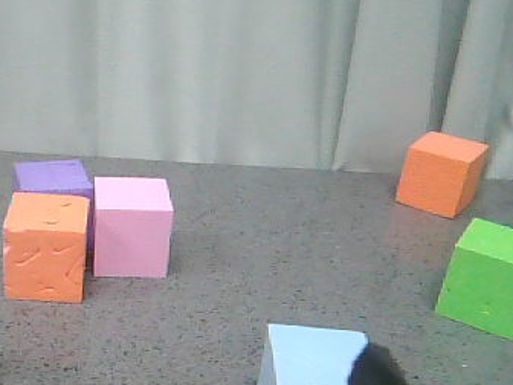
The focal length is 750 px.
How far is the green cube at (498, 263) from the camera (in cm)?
57.3
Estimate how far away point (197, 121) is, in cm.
80.0
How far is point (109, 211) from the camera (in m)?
0.57
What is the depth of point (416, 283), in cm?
63.0
